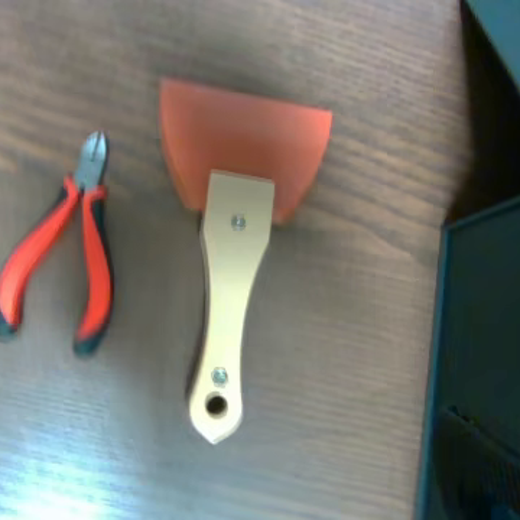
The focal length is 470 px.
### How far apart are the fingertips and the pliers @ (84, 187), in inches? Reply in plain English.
roughly 6.5 inches

